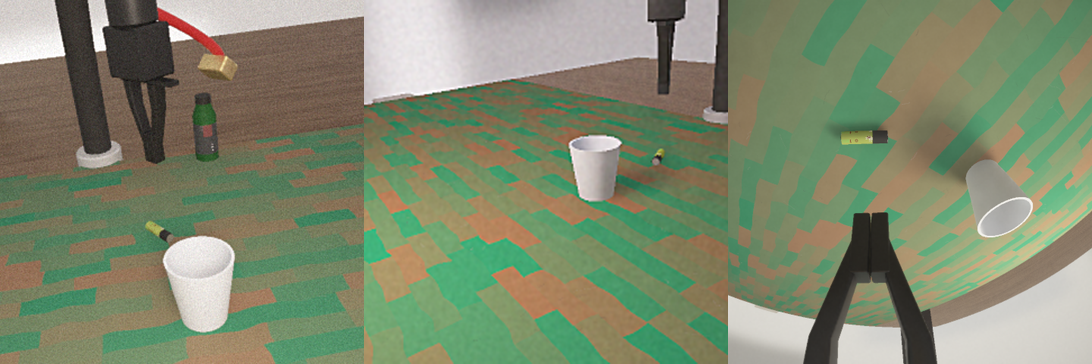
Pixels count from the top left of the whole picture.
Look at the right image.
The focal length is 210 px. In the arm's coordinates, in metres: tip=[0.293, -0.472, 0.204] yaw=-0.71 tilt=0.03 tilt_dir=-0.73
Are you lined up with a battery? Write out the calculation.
Battery: pixel (864, 137)
Where the gripper would land: (871, 134)
Error right in the picture ≈ -0.008 m
Error up in the picture ≈ -0.002 m
Picture right, in the arm's axes = (cos(yaw), sin(yaw)) = (cos(-0.71), sin(-0.71)) = (0.758, -0.652)
Picture up, in the arm's axes = (-sin(yaw), cos(yaw)) = (0.652, 0.758)
Move = error right × picture right + error up × picture up = -0.008 × (0.758, -0.652) + (-0.002) × (0.652, 0.758) = (-0.007, 0.004) m
New position = tip + move = (0.293, -0.472) + (-0.007, 0.004) = (0.286, -0.468) m
Distance to move = √((-0.007)² + 0.004²) = 0.008 m
Lined up (within 0.02 m)? 0.008 < 0.02, so yes
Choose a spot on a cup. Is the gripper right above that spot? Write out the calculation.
Cup: pixel (993, 194)
Where the gripper would land: (871, 134)
Error right in the picture ≈ 0.131 m
Error up in the picture ≈ -0.046 m
Picture right, in the arm's axes = (cos(yaw), sin(yaw)) = (cos(-0.71), sin(-0.71)) = (0.758, -0.652)
Picture up, in the arm's axes = (-sin(yaw), cos(yaw)) = (0.652, 0.758)
Move = error right × picture right + error up × picture up = 0.131 × (0.758, -0.652) + (-0.046) × (0.652, 0.758) = (0.069, -0.120) m
New position = tip + move = (0.293, -0.472) + (0.069, -0.120) = (0.362, -0.592) m
Distance to move = √(0.069² + (-0.120)²) = 0.138 m
Lined up (within 0.02 m)? 0.138 ≥ 0.02, so no
